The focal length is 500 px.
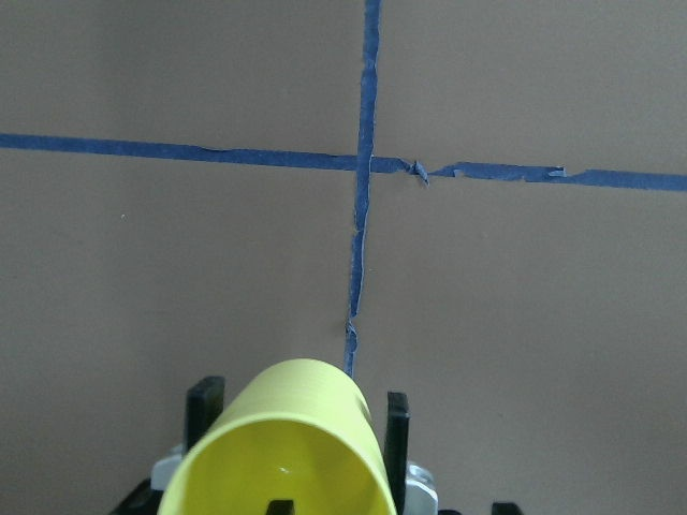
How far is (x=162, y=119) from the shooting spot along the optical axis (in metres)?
0.33

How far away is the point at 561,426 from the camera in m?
0.34

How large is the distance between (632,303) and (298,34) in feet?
0.90

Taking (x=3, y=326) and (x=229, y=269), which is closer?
(x=229, y=269)

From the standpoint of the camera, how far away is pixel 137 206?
13.59 inches

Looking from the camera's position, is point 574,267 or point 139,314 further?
point 139,314

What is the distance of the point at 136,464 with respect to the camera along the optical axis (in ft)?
1.25

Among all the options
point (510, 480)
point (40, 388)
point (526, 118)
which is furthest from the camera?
point (40, 388)

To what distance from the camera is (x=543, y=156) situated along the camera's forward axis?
12.23 inches

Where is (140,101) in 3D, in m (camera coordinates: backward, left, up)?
(-0.332, 0.137, 0.103)

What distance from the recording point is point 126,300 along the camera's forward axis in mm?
359

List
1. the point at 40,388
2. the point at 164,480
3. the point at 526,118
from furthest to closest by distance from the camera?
the point at 40,388 → the point at 526,118 → the point at 164,480

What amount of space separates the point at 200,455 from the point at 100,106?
10.37 inches

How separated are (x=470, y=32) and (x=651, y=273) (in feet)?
0.62

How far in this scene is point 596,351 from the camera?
329 mm

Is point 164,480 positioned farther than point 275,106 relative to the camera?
No

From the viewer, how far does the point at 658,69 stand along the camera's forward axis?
29.5cm

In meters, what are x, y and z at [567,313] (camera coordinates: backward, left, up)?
(-0.327, -0.147, -0.038)

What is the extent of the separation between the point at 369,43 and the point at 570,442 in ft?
0.98

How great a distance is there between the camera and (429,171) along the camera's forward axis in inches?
12.59

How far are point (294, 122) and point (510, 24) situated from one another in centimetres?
14.5

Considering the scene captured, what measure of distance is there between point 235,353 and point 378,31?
0.24 metres

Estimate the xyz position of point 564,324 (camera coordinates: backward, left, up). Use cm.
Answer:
(-32.8, -14.5, -4.5)
